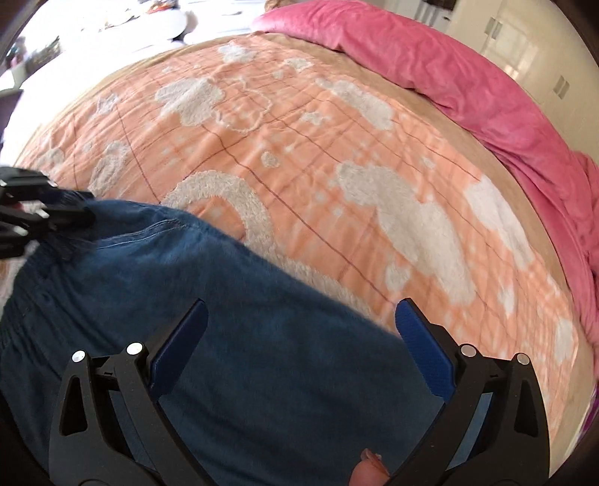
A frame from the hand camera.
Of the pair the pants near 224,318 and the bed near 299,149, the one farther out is the bed.
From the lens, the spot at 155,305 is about 112 millimetres away.
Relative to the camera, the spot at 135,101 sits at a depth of 228 millimetres.
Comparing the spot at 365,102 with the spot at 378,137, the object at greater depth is the spot at 365,102.
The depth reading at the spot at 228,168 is 190 millimetres.
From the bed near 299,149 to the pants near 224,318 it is 171 millimetres.
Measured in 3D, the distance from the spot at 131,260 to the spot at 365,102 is 349 millimetres.
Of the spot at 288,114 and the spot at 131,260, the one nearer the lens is the spot at 131,260.
